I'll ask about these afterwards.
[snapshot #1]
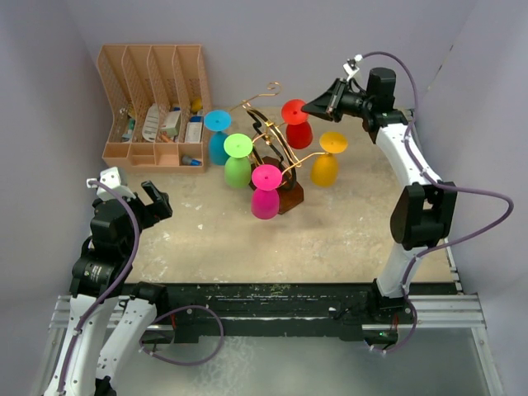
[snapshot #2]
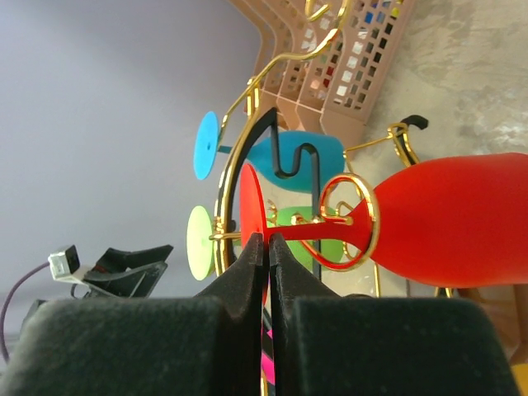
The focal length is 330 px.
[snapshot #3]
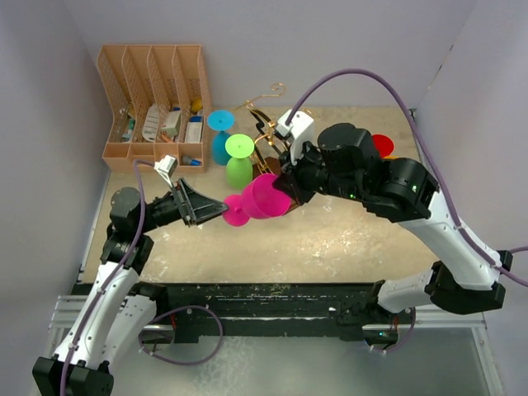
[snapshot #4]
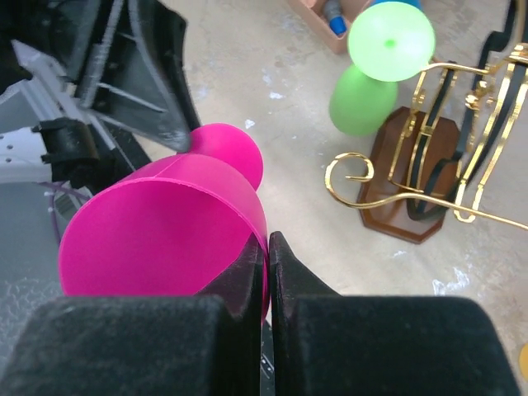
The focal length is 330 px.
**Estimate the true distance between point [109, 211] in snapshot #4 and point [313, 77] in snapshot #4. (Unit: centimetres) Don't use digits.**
Fifty-two centimetres.

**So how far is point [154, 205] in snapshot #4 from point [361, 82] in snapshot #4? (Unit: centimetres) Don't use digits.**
Twenty-eight centimetres.

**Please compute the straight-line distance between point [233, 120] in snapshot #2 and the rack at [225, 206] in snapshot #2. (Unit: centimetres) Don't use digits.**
Sixty-three centimetres.

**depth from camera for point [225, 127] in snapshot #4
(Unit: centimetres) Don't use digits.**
Twenty-seven centimetres.

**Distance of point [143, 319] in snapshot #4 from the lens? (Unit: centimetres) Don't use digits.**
Three centimetres.

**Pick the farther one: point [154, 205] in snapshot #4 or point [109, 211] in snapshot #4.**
Point [154, 205] in snapshot #4.

